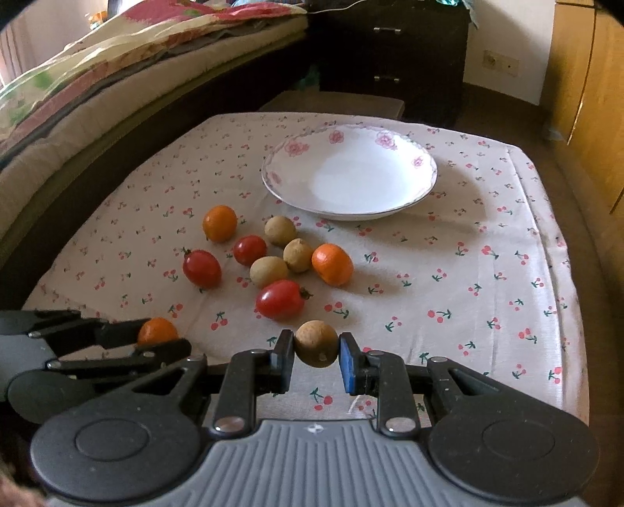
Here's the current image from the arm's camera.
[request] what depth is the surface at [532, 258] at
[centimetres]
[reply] Estimated at 22.6 centimeters.
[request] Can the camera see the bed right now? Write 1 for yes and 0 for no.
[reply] 1
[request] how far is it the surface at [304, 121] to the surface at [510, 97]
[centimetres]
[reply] Best guess: 122.1 centimeters.
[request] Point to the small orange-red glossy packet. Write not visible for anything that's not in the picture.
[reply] not visible
